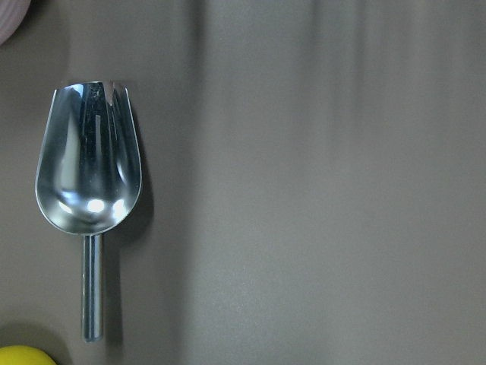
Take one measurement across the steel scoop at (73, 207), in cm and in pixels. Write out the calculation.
Actual size ≈ 8.0 cm
Opposite edges: (37, 201), (125, 217)
Size in the image = √((125 − 37)² + (217 − 201)²) = 89 px
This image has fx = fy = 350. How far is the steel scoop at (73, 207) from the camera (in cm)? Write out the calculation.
Depth = focal length × actual size ÷ size in the image = 350 × 8.0 ÷ 89 = 31.5 cm
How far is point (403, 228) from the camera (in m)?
0.354
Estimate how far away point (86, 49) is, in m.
0.348
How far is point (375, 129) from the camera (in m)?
0.347
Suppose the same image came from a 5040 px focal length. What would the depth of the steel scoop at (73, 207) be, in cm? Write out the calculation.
Depth = focal length × actual size ÷ size in the image = 5040 × 8.0 ÷ 89 = 453.0 cm
